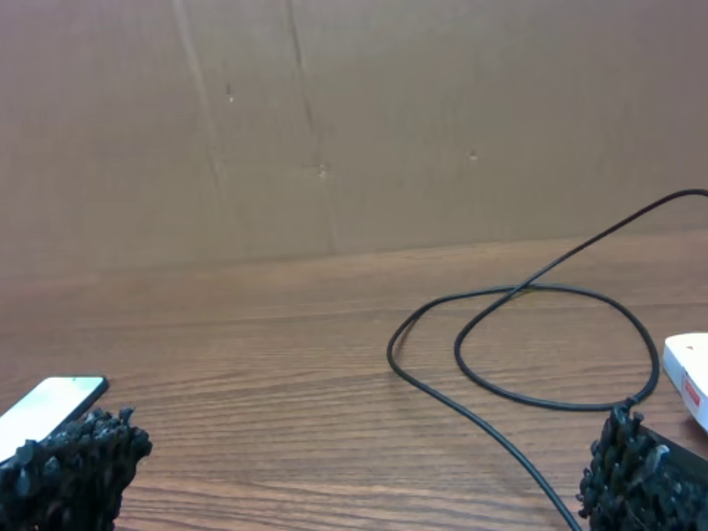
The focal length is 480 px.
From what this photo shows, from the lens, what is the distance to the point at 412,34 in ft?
1.738

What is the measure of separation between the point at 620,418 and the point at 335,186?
0.555 m

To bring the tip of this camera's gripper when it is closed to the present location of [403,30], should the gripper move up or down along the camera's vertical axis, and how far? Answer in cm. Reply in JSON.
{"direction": "up", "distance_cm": 29.8}

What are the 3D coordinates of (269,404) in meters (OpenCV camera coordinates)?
(-0.070, 0.116, 0.400)

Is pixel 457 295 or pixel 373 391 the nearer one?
pixel 373 391

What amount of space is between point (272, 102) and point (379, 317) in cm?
30.2

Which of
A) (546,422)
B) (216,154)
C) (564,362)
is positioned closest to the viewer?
(546,422)

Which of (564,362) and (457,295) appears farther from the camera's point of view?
(457,295)

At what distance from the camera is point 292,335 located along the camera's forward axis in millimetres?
493

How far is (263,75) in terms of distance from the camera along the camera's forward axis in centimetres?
58.1

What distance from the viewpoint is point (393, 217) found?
62.3 cm

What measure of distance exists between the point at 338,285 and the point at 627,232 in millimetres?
355

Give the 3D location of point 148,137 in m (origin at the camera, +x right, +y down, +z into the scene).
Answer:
(-0.274, -0.171, 0.643)

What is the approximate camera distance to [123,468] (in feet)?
0.304

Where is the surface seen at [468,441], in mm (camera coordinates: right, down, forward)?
(79, 121, 327)

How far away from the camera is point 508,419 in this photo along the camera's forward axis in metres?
0.338

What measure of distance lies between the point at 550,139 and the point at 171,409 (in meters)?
0.489

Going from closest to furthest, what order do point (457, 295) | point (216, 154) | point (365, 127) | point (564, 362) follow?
point (564, 362) < point (457, 295) < point (365, 127) < point (216, 154)

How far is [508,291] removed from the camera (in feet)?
1.621

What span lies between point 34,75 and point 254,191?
326 millimetres

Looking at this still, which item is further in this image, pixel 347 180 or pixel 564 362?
pixel 347 180

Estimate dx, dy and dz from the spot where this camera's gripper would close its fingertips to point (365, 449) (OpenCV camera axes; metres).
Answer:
(0.006, 0.095, 0.243)

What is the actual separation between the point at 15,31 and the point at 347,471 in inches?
26.75

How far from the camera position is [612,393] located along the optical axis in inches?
13.39

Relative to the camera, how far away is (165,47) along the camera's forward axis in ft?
1.933

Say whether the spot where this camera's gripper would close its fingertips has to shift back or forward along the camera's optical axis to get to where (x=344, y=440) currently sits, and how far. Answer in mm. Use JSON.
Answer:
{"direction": "forward", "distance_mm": 255}

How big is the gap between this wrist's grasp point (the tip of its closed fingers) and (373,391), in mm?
305
